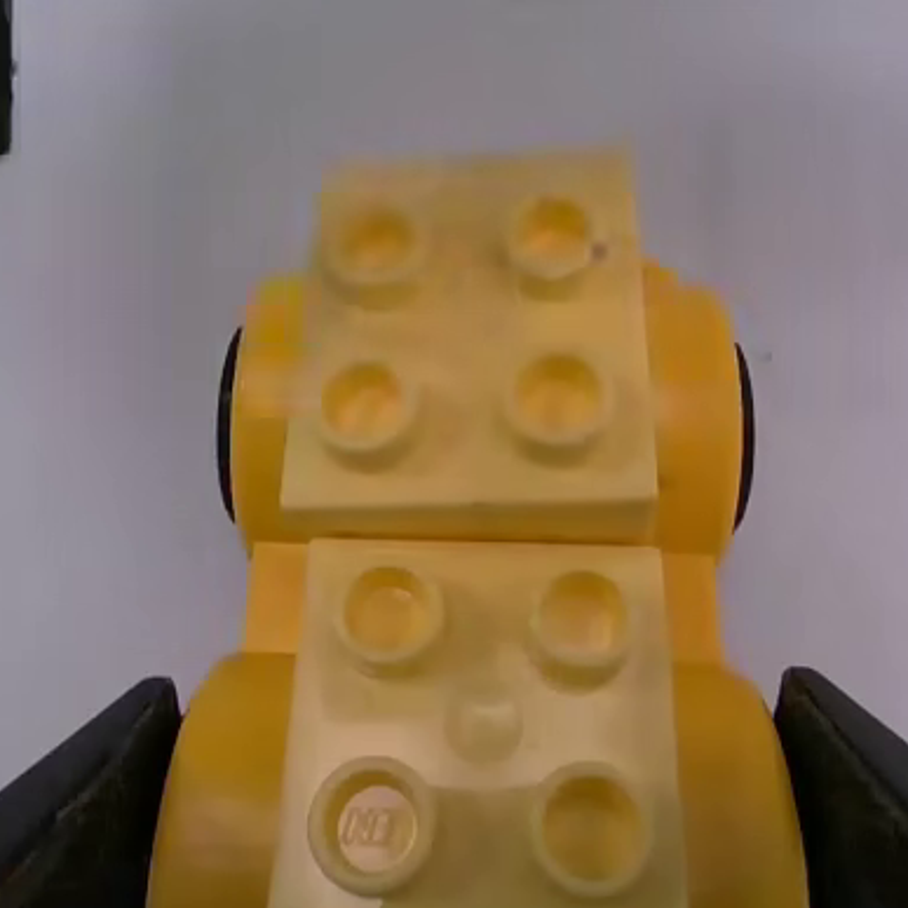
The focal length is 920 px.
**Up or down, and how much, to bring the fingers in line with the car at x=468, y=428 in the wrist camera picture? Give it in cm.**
up 3.5

